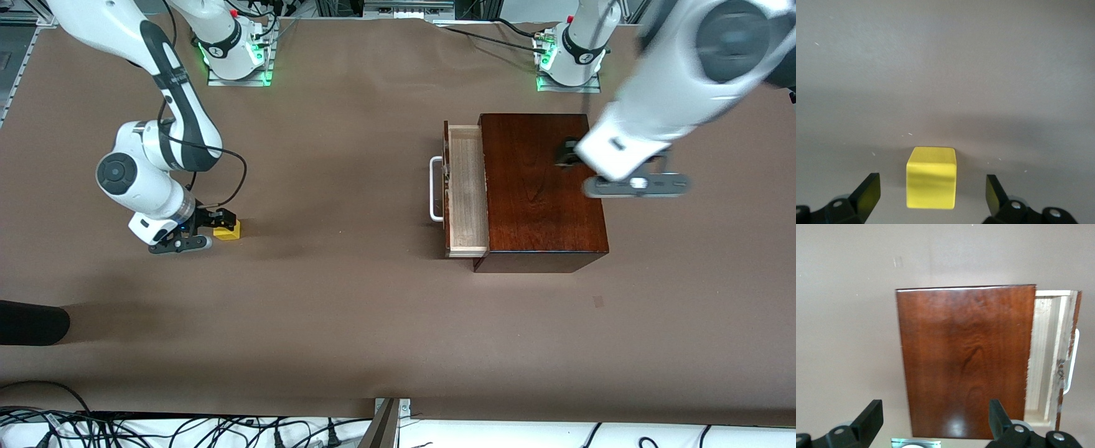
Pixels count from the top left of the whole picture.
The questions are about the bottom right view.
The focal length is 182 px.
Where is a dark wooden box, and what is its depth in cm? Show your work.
Location: (964, 363)
Opposite edges: (904, 365), (1027, 361)
Size in the image = sqrt((1027 - 904)**2 + (365 - 361)**2) = 123 px
Real size ~ 25.0 cm
Depth = focal length * real size / size in the image = 182 * 25.0 / 123 = 37.0 cm
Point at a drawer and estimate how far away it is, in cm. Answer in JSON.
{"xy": [1041, 363], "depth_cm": 44.1}
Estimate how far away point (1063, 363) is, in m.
0.377
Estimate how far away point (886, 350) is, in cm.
60.3
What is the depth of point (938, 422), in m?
0.412
